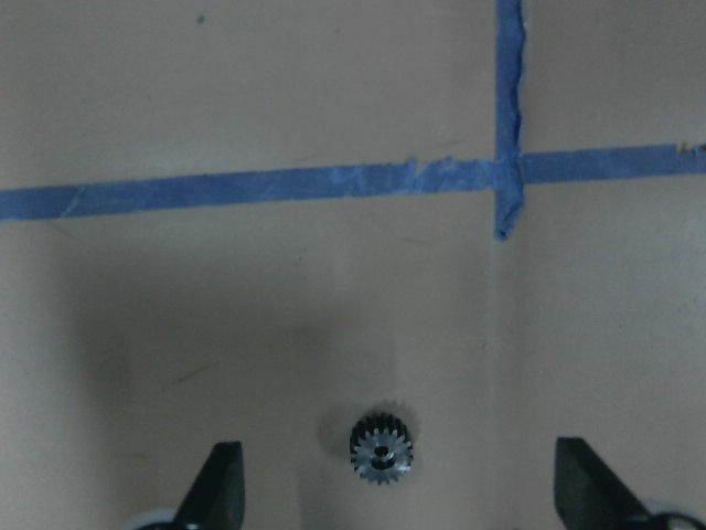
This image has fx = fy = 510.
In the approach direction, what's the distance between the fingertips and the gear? The gear lies ahead of the gripper tips, along the gripper axis, by 1.5 cm.
